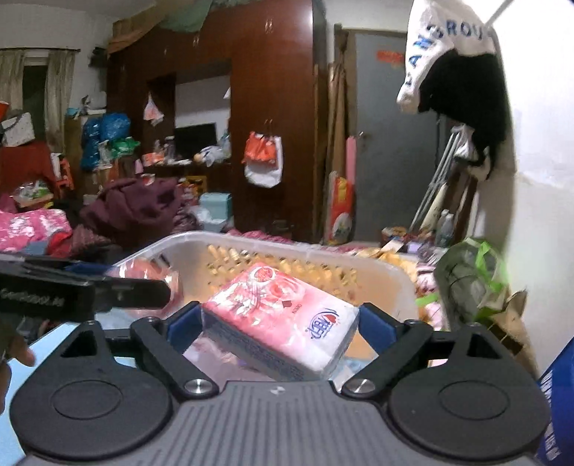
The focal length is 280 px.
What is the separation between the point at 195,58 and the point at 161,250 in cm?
269.1

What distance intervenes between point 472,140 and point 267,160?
1.669 metres

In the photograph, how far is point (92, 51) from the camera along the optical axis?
2.453m

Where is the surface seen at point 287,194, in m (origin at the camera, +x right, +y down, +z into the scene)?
(0.006, -0.338, 2.384)

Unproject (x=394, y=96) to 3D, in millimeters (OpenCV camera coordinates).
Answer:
(955, -1217, 2097)

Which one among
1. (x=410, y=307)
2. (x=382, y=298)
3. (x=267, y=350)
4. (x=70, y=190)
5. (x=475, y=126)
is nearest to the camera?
(x=267, y=350)

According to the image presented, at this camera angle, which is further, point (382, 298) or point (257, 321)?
point (382, 298)

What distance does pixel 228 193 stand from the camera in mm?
2599

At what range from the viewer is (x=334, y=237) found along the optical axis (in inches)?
98.38

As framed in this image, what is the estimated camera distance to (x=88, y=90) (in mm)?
2615

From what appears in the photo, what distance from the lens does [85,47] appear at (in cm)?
233.3

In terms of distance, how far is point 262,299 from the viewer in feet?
0.432

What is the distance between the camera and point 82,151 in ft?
8.442

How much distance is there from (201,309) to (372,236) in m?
2.573

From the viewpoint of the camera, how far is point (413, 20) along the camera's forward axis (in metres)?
0.763

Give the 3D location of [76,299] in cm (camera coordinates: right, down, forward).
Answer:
(-10.5, 3.3, 10.5)

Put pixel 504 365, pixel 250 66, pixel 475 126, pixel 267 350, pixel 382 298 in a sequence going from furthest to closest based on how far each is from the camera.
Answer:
1. pixel 250 66
2. pixel 475 126
3. pixel 382 298
4. pixel 267 350
5. pixel 504 365

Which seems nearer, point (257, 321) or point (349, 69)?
point (257, 321)

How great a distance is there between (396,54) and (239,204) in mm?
2051

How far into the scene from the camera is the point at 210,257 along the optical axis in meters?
0.343

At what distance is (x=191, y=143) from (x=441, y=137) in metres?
2.559

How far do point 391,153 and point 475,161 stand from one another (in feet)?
4.598

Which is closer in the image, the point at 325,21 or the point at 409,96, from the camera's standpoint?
the point at 409,96
